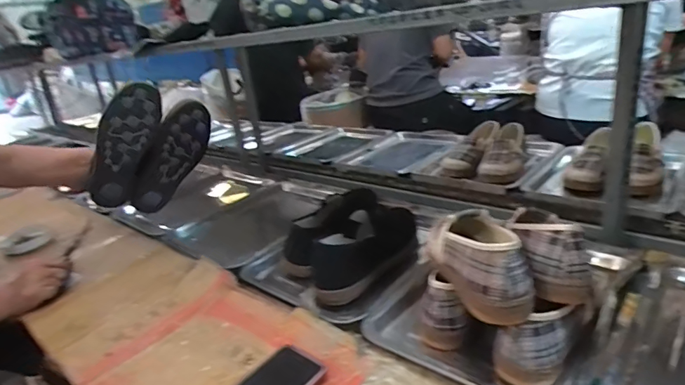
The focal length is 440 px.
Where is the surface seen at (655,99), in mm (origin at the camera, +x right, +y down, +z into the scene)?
(1079, -320, 1514)

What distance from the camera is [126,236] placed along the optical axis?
3.211ft

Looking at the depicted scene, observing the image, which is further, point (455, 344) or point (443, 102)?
point (443, 102)

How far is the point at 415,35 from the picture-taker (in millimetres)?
2051

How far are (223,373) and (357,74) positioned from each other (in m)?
2.325

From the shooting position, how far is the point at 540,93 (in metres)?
1.705

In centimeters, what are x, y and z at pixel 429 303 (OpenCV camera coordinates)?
(10.5, 13.4, 53.0)

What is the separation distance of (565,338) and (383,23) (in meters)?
0.439

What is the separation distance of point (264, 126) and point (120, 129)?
3.097ft

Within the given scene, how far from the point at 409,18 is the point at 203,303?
516 mm

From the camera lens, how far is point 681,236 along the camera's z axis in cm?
74.0

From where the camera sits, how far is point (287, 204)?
1175 mm

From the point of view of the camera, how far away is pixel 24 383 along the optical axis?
1.115 metres

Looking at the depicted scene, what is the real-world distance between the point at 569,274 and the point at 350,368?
26.7cm

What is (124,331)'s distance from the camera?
0.678 m

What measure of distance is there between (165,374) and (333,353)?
0.717 feet

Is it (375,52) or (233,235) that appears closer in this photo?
(233,235)

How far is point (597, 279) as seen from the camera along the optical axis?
2.114ft

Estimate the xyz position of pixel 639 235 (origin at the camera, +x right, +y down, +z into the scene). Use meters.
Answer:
(0.520, 0.076, 0.770)

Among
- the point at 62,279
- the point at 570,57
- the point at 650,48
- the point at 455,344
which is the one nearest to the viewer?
the point at 455,344

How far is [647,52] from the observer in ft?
4.798

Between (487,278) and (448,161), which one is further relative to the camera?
(448,161)

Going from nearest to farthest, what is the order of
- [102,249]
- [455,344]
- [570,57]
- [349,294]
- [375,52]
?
1. [455,344]
2. [349,294]
3. [102,249]
4. [570,57]
5. [375,52]
